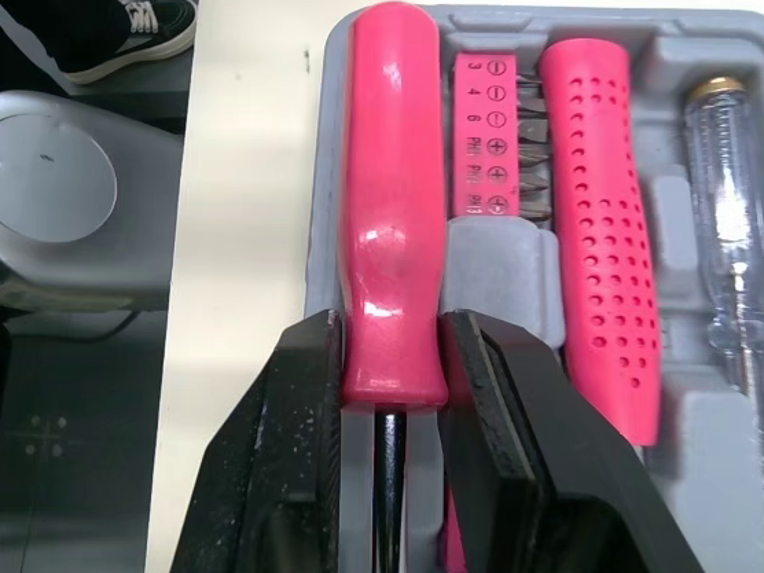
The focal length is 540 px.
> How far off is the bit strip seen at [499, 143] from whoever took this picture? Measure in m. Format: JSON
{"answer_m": 0.131}
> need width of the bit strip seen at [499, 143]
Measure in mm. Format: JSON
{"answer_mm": 16}
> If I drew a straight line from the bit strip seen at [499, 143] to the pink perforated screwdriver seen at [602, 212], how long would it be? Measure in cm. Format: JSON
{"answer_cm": 2.9}
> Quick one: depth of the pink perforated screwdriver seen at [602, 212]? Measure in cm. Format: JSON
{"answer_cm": 12.2}
